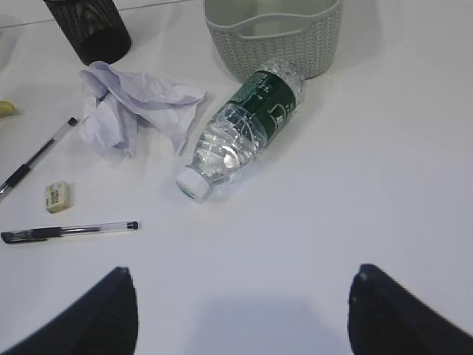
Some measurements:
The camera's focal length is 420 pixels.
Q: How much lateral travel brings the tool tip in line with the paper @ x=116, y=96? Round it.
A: 13 cm left
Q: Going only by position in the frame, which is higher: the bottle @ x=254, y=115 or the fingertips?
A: The bottle @ x=254, y=115
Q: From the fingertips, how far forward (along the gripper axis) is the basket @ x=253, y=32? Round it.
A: 38 cm
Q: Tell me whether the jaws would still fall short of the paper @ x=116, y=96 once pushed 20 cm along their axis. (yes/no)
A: Yes
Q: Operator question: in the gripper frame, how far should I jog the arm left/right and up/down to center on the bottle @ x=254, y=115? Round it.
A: 2 cm right, 3 cm down
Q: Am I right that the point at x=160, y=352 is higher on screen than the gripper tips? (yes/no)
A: No
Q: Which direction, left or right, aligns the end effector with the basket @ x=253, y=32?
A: Right
